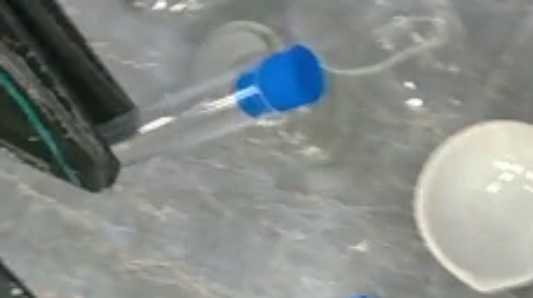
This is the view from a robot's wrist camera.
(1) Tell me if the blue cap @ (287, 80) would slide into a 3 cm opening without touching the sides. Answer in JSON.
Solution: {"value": true}
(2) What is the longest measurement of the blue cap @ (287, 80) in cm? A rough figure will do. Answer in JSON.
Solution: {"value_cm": 2}
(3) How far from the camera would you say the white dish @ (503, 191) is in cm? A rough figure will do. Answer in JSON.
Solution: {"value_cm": 36}
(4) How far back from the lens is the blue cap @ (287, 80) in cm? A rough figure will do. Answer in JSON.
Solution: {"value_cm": 19}
